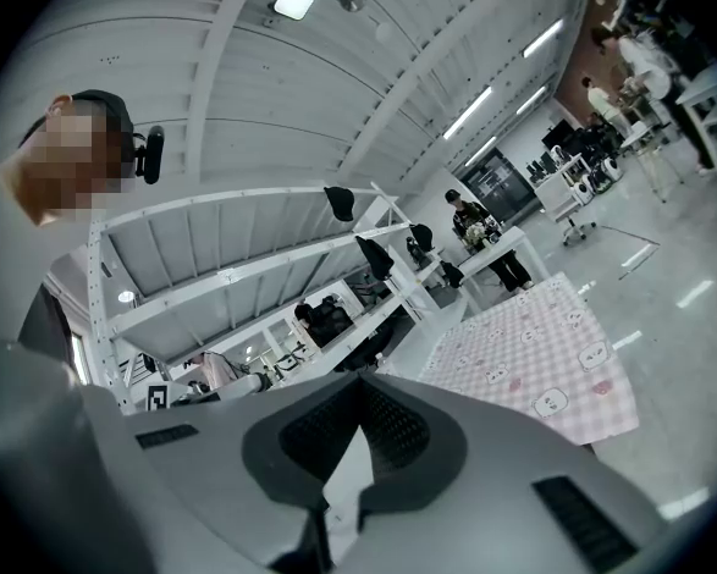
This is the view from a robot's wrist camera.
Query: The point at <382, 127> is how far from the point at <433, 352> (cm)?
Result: 248.3 cm.
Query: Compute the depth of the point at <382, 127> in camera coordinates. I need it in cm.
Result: 183.8 cm.
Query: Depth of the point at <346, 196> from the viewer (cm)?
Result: 105.0 cm.
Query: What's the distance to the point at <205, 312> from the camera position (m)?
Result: 0.648 m.
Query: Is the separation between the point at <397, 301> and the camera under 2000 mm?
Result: Yes.
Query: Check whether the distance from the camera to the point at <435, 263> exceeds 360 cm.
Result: No.
